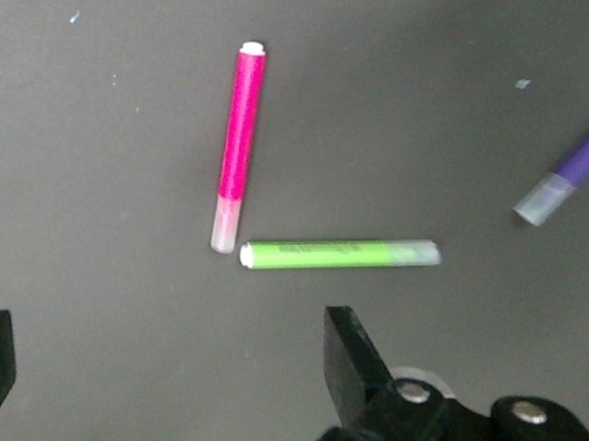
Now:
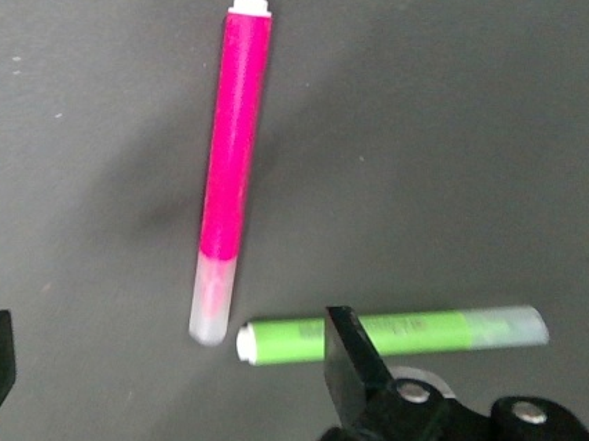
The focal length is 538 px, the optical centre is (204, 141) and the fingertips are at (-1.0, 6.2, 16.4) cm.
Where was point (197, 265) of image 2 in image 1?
[217, 202]
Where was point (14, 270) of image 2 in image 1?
[104, 204]
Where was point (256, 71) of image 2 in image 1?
[255, 88]
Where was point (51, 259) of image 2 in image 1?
[128, 197]
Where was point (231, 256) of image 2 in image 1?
[238, 197]
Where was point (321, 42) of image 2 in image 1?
[295, 69]
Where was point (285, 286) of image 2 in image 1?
[271, 218]
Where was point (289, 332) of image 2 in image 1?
[273, 249]
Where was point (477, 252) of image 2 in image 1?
[394, 202]
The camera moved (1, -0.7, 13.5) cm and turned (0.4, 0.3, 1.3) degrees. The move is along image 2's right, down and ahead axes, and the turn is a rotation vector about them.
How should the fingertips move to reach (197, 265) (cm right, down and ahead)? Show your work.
Same point in image 1: (217, 202)
Lens distortion: small
With the camera's turn undone = (217, 202) rotated by (-0.4, -0.3, -1.3) degrees = (216, 206)
Parallax in y = 206 - 265 = -59 px
Pixels from centre = 206 - 141 = 65 px
Depth = (focal length × move down - pixels from centre × move ahead) / parallax = (538 × (-0.7) - 65 × 13.5) / (-59) = (-376.6 - 877.5) / (-59) = -1254.1 / (-59) = 21.3 cm
Right of the camera = (x - centre x) × depth / focal length = (197 - 204) × 21.3 / 538 = -0.3 cm
Down from the camera = (y - centre y) × depth / focal length = (265 - 141) × 21.3 / 538 = 4.9 cm
From the fingertips = (right, down, depth) - fingertips = (-0.3, 4.9, 21.3) - (-1.0, 6.2, 16.4) = (0.7, -1.3, 4.9) cm
Would the fingertips close on that exact spot? no
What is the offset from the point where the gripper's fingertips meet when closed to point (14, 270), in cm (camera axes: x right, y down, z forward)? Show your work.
Same point in image 1: (104, 204)
Lens distortion: small
With the camera's turn undone = (104, 204) rotated by (-0.4, -0.3, -1.3) degrees = (102, 210)
Parallax in x = 102 - 14 = 88 px
Pixels from centre = 102 - 204 = -102 px
Depth = (focal length × move right - pixels from centre × move ahead) / parallax = (538 × 1 - (-102) × 13.5) / 88 = (538 - (-1377)) / 88 = 1915 / 88 = 21.8 cm
Right of the camera = (x - centre x) × depth / focal length = (14 - 204) × 21.8 / 538 = -7.7 cm
Down from the camera = (y - centre y) × depth / focal length = (270 - 141) × 21.8 / 538 = 5.2 cm
From the fingertips = (right, down, depth) - fingertips = (-7.7, 5.2, 21.8) - (-1.0, 6.2, 16.4) = (-6.7, -1.0, 5.4) cm
Would the fingertips close on that exact spot? no
